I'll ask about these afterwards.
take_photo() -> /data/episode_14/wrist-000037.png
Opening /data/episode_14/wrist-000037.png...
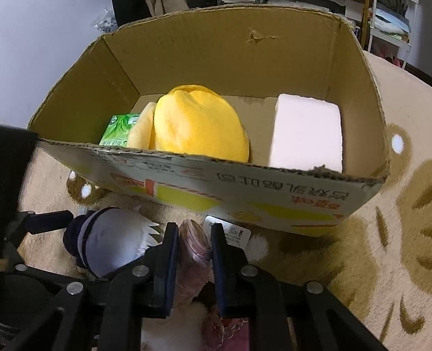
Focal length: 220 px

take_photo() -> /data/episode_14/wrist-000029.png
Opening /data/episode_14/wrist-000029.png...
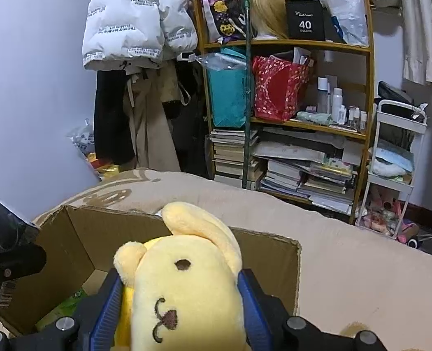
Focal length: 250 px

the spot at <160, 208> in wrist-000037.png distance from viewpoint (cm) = 19.5
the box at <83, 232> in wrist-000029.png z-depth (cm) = 25.4
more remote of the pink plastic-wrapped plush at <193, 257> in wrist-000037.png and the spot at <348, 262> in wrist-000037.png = spot at <348, 262> in wrist-000037.png
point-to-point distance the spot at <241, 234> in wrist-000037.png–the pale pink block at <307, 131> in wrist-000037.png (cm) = 9.3
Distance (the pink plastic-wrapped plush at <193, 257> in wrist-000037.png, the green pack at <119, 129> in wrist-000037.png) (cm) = 15.4
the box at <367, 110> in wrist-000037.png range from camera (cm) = 9.1
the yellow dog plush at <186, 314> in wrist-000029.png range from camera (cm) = 8.6
